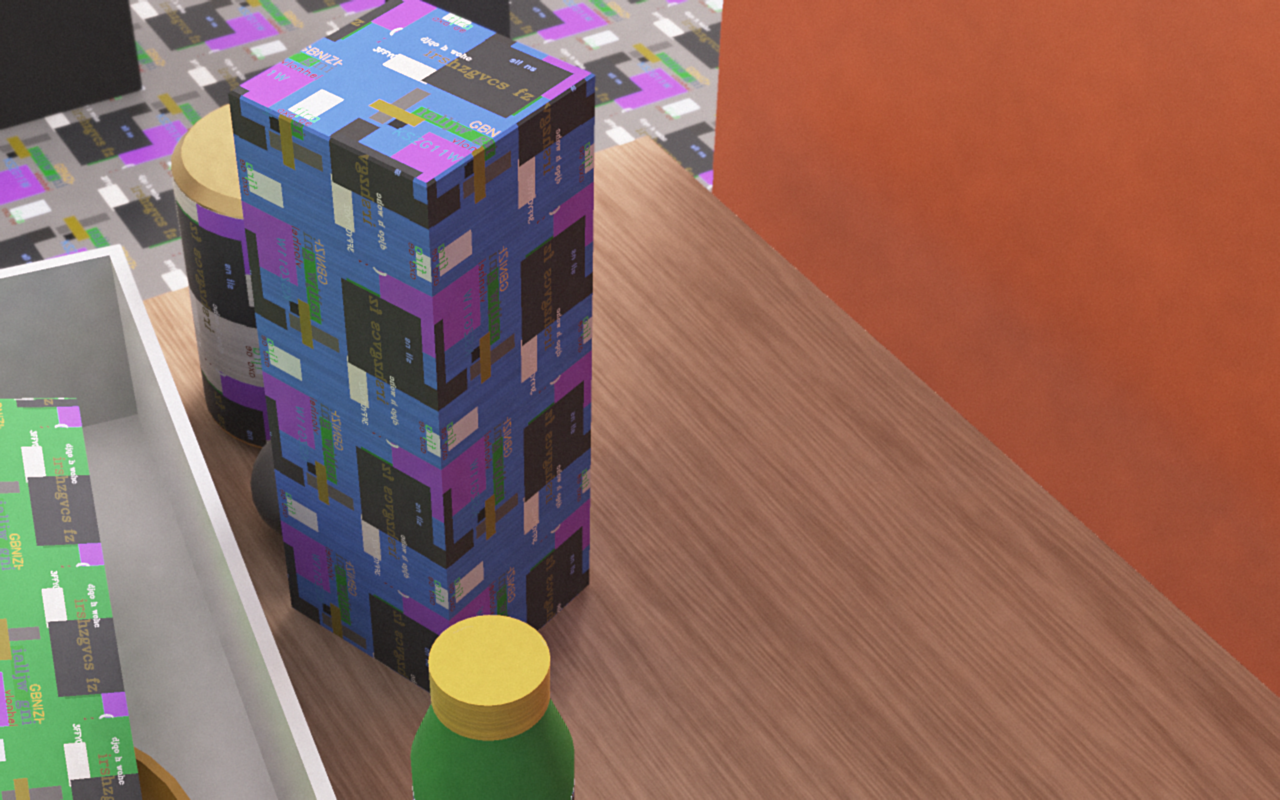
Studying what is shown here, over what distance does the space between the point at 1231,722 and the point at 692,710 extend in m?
0.171

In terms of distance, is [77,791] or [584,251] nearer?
[77,791]

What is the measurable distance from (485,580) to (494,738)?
128 mm

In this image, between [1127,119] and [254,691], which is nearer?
[254,691]

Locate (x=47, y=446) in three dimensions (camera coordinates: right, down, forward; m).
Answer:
(-0.180, 0.014, 0.620)

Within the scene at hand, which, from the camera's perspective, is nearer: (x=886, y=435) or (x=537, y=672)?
(x=537, y=672)

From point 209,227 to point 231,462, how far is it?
0.322 feet

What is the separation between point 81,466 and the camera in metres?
0.621

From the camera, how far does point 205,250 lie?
68.3 cm

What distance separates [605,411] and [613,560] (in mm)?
78

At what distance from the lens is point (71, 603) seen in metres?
0.592

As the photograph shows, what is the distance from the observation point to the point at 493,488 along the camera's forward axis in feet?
1.996

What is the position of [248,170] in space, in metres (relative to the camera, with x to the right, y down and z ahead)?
(-0.107, -0.063, 0.562)

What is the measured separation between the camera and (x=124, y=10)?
2.511m

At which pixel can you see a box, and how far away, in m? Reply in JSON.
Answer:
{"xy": [423, 323], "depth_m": 0.548}

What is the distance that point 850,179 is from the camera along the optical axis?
0.855 m

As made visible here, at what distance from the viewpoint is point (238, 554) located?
591 mm

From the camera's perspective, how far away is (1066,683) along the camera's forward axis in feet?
2.168
